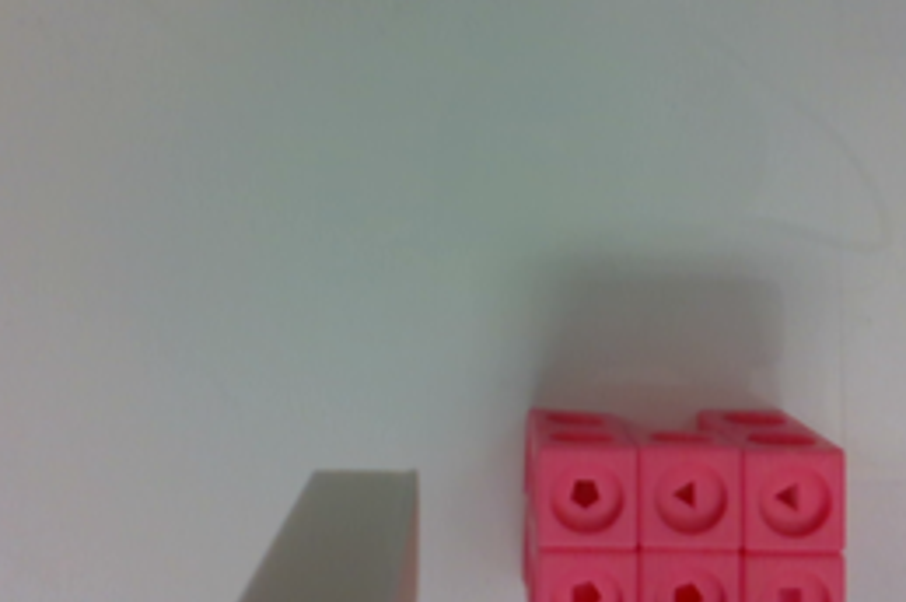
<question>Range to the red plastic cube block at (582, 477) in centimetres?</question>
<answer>21 cm.</answer>
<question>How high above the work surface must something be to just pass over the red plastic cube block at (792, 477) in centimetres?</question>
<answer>4 cm.</answer>
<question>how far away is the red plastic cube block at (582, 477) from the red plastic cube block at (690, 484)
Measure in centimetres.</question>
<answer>2 cm.</answer>
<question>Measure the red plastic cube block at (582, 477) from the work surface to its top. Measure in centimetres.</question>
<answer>4 cm.</answer>
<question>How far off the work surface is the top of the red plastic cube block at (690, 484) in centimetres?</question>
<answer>4 cm.</answer>
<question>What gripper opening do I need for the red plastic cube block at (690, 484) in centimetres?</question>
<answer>2 cm.</answer>
